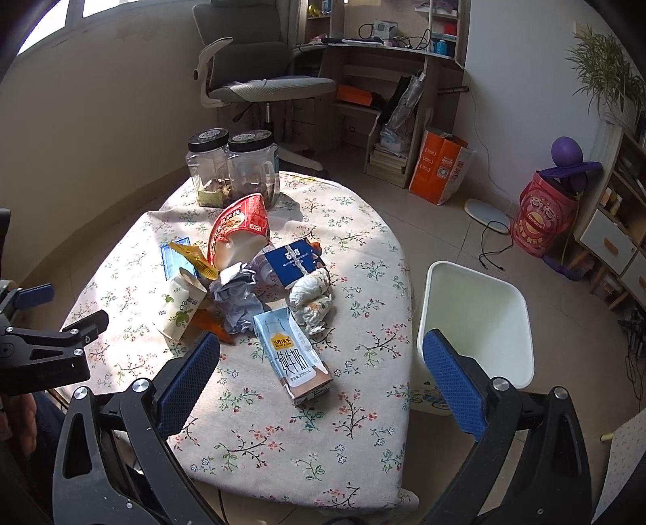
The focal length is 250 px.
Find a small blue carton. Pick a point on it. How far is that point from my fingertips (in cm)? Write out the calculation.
Where the fingertips would meet: pixel (325, 332), depth ≈ 12.9 cm
Small blue carton: pixel (296, 263), depth ≈ 35.7 cm
Forward = object depth − fingertip depth = 35.7 − 12.9 = 22.8 cm
Right of the fingertips ≈ -3.9 cm
Down from the fingertips ≈ -3.8 cm
Straight-line distance = √(forward² + right² + down²) = √(22.8² + (-3.9)² + (-3.8)²) = 23.4 cm
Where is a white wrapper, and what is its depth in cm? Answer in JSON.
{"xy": [311, 295], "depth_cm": 32.8}
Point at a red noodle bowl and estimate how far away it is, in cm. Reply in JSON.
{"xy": [240, 227], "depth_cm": 32.3}
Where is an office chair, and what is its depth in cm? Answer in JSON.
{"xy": [258, 81], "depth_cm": 71.7}
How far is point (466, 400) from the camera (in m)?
0.066
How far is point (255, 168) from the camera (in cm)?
46.3
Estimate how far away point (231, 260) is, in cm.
32.7
